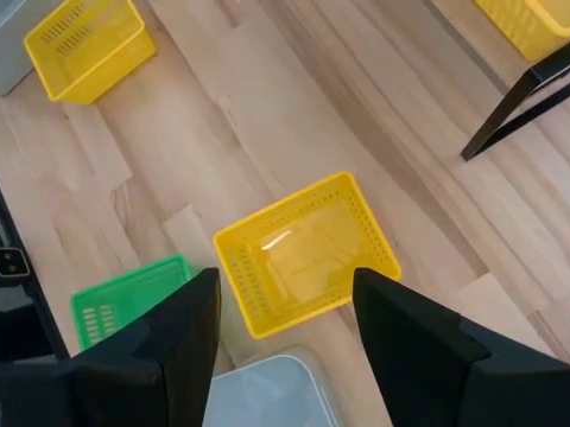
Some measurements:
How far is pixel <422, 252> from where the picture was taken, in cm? Roughly 40.1 cm from the viewpoint.
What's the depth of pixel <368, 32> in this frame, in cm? 44.2 cm from the camera.
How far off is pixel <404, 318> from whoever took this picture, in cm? Around 7.9 cm.
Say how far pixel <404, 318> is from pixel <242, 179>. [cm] Roughly 38.5 cm in a straight line.
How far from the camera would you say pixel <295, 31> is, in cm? Its depth is about 46.1 cm.
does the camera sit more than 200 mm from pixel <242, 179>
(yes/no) Yes
